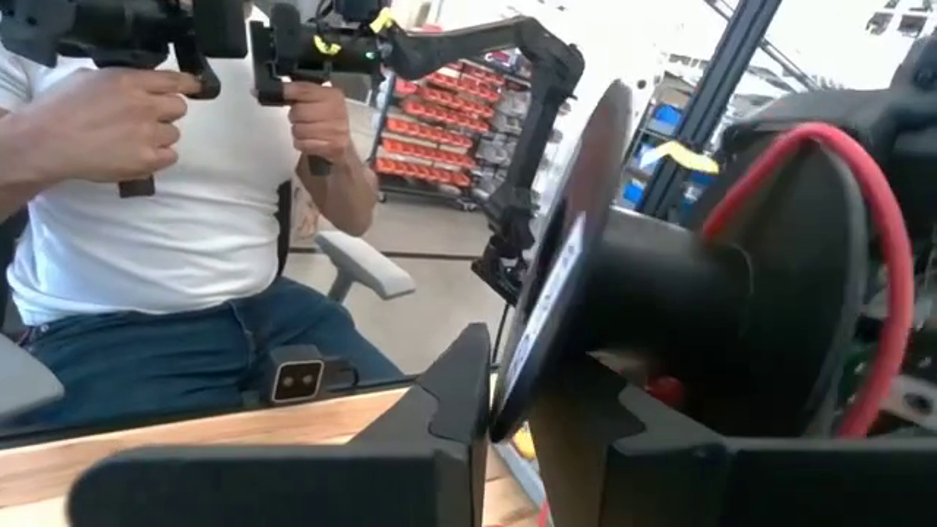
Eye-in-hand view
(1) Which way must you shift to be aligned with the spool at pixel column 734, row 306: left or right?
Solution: Right, I think.
